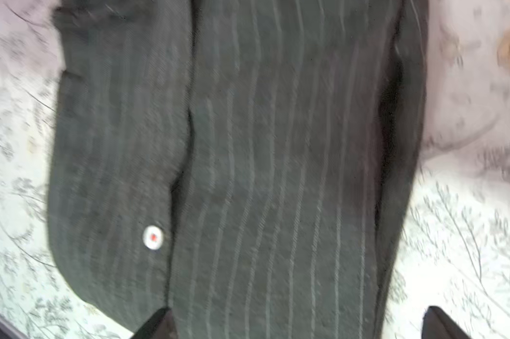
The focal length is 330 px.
Which direction on screen, down or up, brings the charcoal pinstripe shirt @ column 241, row 22 to the white button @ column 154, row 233?

down

If the robot picked up the white button, would it need to carry it left or right to reach the charcoal pinstripe shirt @ column 241, row 22?

right

